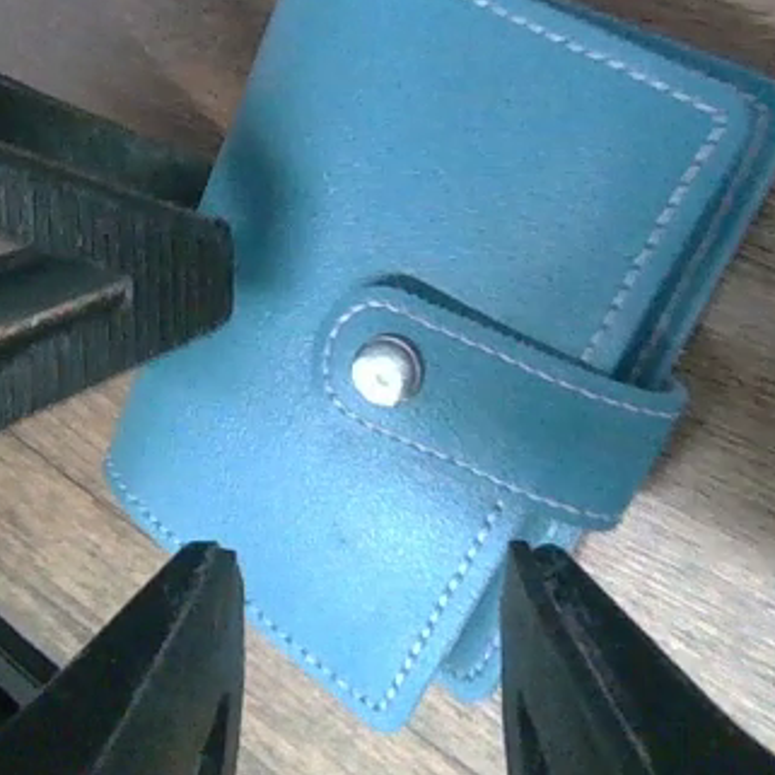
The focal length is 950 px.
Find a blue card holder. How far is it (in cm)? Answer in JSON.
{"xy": [488, 191], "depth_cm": 12.7}
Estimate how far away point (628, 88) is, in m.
0.118
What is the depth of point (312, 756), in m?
0.171
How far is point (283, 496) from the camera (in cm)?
14.6
